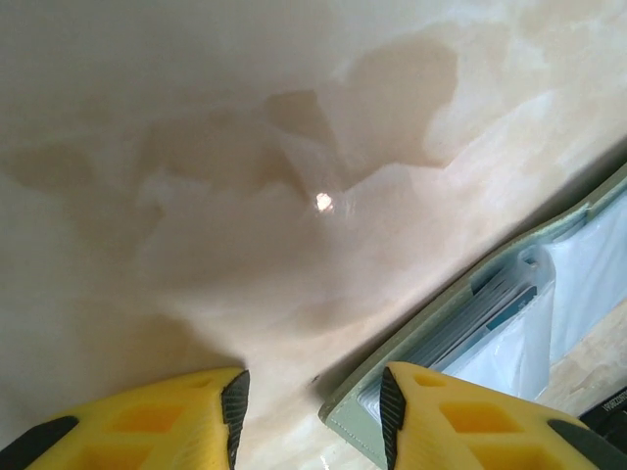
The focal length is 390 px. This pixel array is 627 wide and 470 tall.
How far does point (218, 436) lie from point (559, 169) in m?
0.113

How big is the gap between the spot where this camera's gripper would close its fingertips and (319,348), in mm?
10

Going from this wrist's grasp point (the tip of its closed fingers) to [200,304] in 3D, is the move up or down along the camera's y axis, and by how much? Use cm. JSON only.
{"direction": "up", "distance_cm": 2.1}

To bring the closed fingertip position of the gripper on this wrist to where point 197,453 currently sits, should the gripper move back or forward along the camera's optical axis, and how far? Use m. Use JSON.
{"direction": "back", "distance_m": 0.030}

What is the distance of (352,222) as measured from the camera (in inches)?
3.24

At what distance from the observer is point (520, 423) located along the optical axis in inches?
2.44

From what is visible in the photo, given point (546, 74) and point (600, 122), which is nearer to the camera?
point (546, 74)

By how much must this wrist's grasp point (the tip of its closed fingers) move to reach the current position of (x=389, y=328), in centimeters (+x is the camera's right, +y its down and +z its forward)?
(2.3, -0.8, 1.8)

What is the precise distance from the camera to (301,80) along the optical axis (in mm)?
61

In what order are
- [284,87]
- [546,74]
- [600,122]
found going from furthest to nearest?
[600,122] > [546,74] > [284,87]

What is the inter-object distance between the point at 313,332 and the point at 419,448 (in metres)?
0.038

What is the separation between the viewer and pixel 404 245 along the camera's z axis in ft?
0.311

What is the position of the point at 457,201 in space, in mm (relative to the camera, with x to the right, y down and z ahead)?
(37, -9, 95)

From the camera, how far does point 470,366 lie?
0.111 meters

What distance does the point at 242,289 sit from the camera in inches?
3.08

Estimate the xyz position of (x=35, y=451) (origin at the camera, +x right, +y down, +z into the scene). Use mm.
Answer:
(-39, 30, 54)

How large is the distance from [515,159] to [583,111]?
0.024m

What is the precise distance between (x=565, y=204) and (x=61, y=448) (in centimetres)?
14.3

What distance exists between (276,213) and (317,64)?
2.7 centimetres

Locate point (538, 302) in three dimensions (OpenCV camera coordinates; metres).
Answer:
(0.069, 0.019, 0.114)

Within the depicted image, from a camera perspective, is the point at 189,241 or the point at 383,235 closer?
the point at 189,241

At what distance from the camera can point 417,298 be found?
110mm

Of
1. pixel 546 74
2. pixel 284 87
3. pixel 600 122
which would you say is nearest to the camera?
pixel 284 87

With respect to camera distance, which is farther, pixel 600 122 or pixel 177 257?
pixel 600 122

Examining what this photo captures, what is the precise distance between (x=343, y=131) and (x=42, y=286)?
2.18 inches

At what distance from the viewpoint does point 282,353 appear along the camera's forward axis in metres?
0.095

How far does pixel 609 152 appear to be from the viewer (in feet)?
0.386
